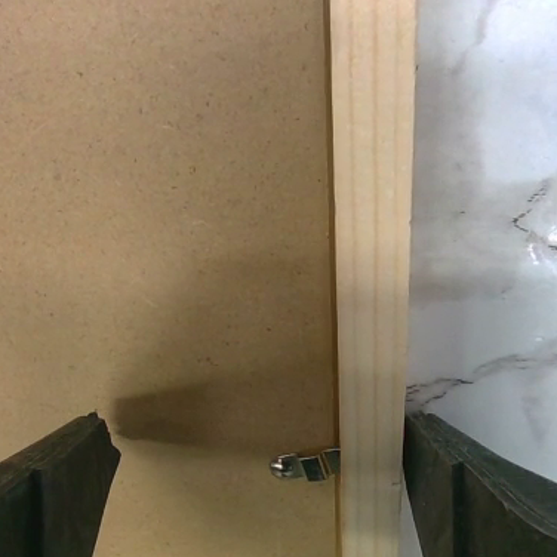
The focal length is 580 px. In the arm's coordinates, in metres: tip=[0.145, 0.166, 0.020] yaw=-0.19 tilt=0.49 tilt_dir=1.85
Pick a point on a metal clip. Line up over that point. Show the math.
Metal clip: pixel (320, 465)
Where the gripper would land: (258, 425)
Offset right in the image ≈ 0.017 m
Offset up in the image ≈ -0.009 m
Image right, in the arm's axes = (cos(yaw), sin(yaw)) = (cos(-0.19), sin(-0.19)) = (0.982, -0.189)
Image up, in the arm's axes = (-sin(yaw), cos(yaw)) = (0.189, 0.982)
Move = offset right × image right + offset up × image up = 0.017 × (0.982, -0.189) + (-0.009) × (0.189, 0.982) = (0.015, -0.012) m
New position = tip + move = (0.145, 0.166) + (0.015, -0.012) = (0.160, 0.154) m
Distance to move = √(0.015² + (-0.012)²) = 0.019 m
Lined up to begin with (within 0.02 m)? 0.019 < 0.02, so yes
